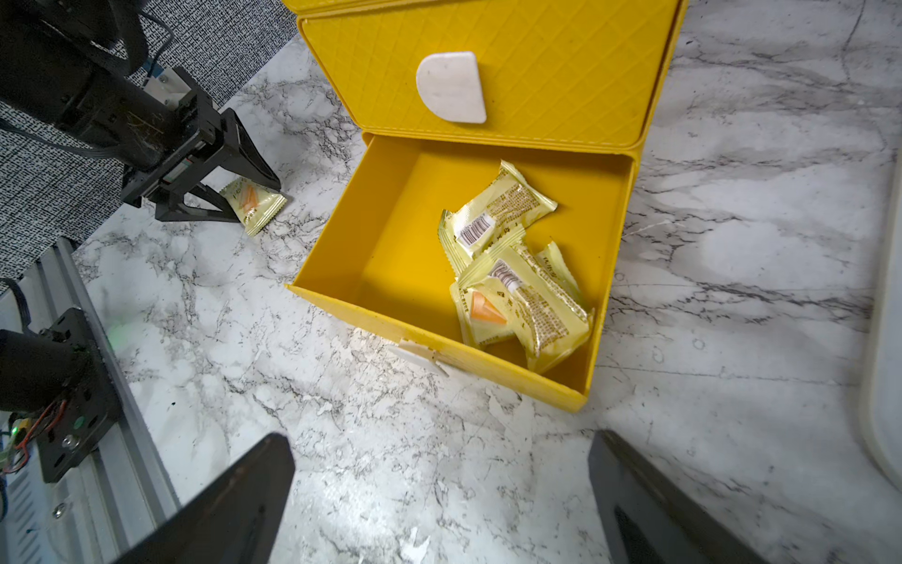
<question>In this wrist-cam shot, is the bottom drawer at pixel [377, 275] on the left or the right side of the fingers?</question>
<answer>That's left.</answer>
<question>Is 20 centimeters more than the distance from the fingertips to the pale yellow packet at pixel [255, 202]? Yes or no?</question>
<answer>No</answer>
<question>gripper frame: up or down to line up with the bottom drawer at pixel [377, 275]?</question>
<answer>Go down.</answer>
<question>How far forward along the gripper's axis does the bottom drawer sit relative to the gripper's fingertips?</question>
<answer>Something like 18.0 centimeters.</answer>
